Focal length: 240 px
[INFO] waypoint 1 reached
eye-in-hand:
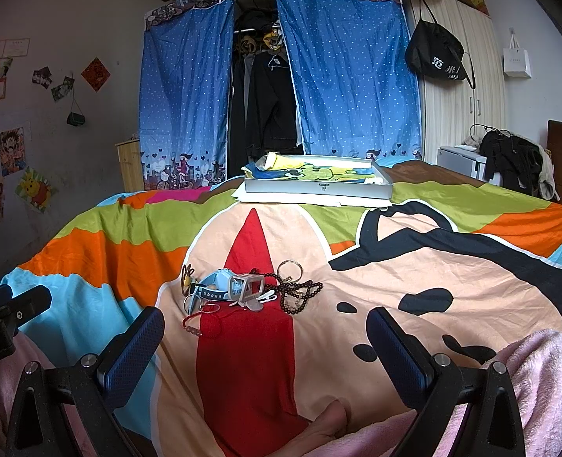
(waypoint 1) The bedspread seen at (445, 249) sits 389mm from the camera.
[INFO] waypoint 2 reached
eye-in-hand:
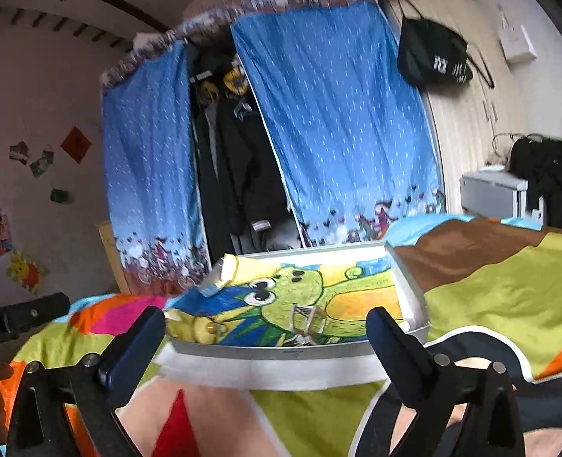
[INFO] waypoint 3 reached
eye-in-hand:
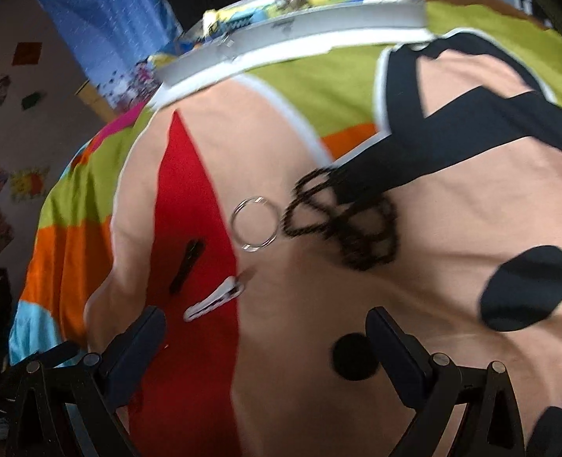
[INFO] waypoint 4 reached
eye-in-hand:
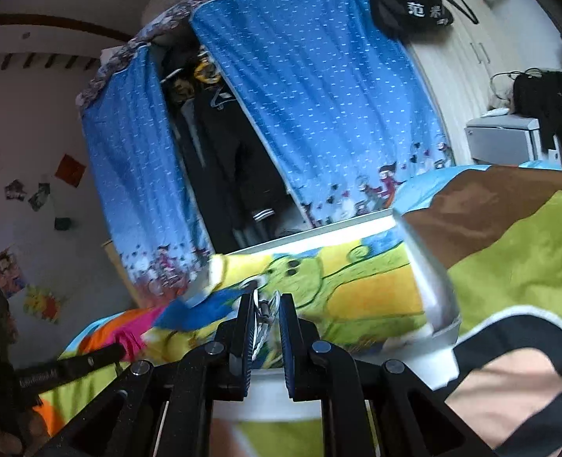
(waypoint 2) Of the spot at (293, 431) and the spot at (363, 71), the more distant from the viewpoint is the spot at (363, 71).
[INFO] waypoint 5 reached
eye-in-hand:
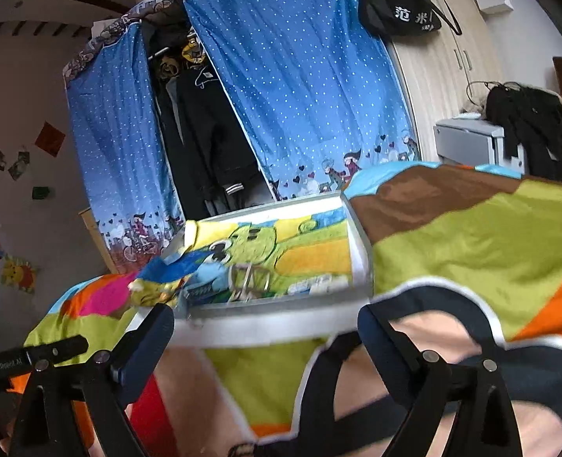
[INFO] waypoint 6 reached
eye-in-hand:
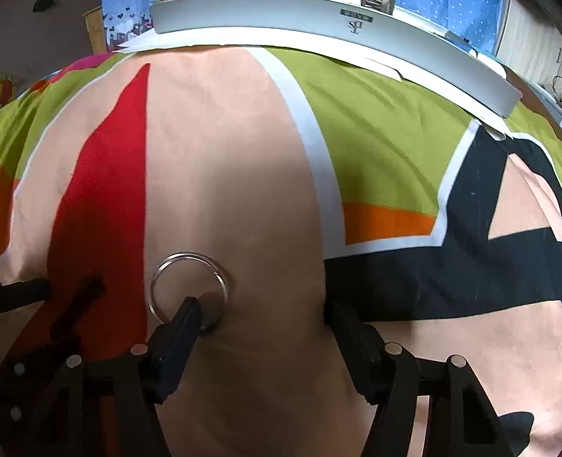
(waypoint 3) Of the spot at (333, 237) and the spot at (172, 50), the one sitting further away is the spot at (172, 50).
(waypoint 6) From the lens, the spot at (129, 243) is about 124mm away.
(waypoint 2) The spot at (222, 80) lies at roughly 947mm from the camera.
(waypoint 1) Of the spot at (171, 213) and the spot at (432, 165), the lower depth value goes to the spot at (171, 213).
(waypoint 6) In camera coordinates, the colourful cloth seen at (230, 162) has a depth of 129mm.
